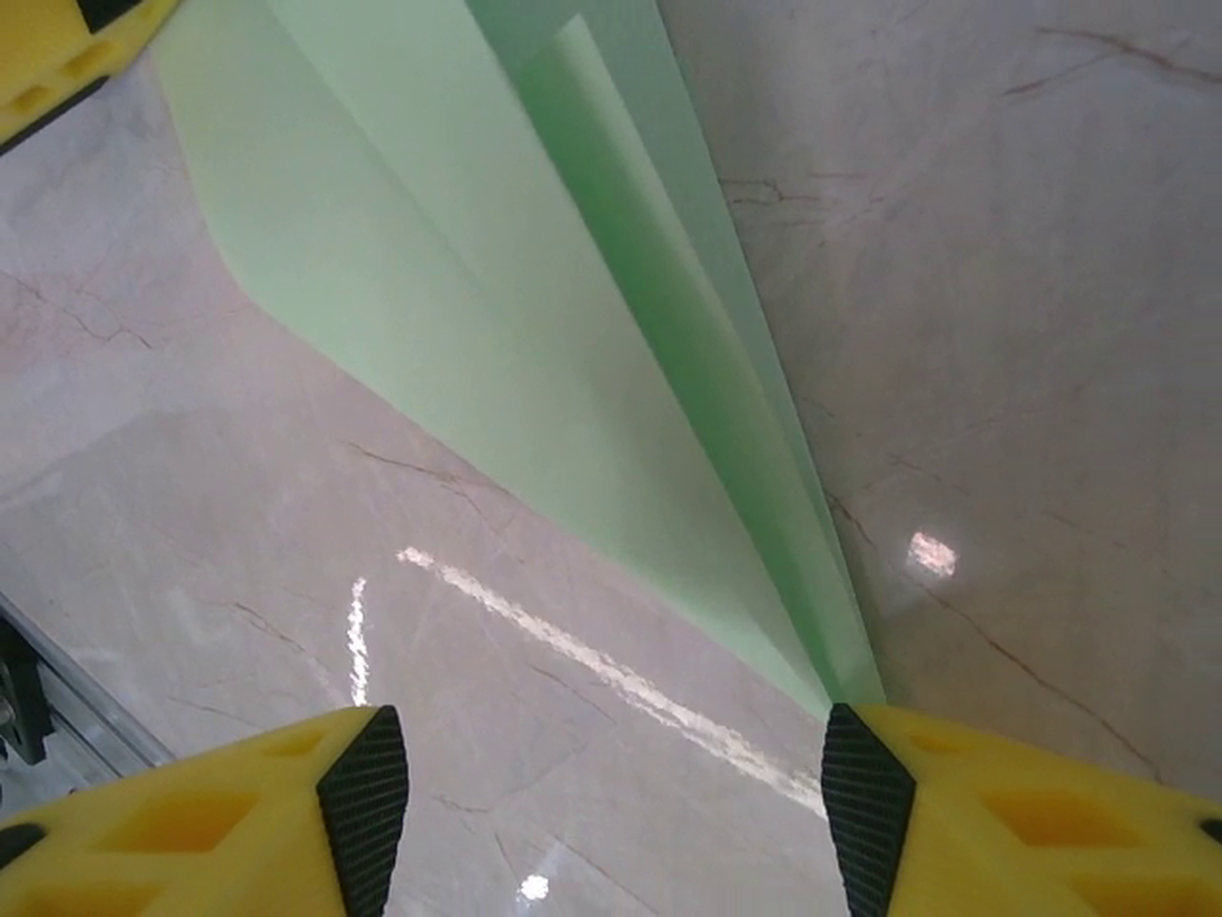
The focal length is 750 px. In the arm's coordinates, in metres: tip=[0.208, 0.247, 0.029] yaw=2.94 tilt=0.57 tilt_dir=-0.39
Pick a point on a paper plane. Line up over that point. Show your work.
Paper plane: pixel (478, 325)
Where the gripper would land: (693, 653)
Error right in the image ≈ -0.035 m
Error up in the image ≈ 0.046 m
Image right, in the arm's axes = (cos(yaw), sin(yaw)) = (cos(2.94), sin(2.94)) = (-0.980, 0.200)
Image up, in the arm's axes = (-sin(yaw), cos(yaw)) = (-0.200, -0.980)
Move = error right · image right + error up · image up = -0.035 · (-0.980, 0.200) + 0.046 · (-0.200, -0.980) = (0.025, -0.052) m
Target = tip + move = (0.208, 0.247) + (0.025, -0.052) = (0.233, 0.195) m
Length of the move = √(0.025² + (-0.052)²) = 0.058 m
Lined up before moving (within 0.02 m)? 0.058 ≥ 0.02, so no
